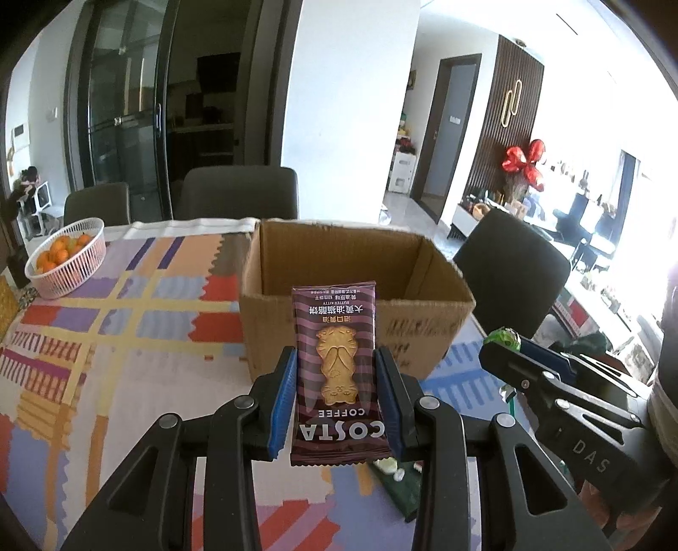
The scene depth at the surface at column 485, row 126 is 69 inches.
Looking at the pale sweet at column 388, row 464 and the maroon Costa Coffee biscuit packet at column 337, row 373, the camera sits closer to the maroon Costa Coffee biscuit packet.
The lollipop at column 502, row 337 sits 5 inches from the camera.
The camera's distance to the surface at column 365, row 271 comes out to 15 inches.
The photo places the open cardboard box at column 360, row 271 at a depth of 15 inches.
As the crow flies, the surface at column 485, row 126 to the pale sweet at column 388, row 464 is 103 inches.
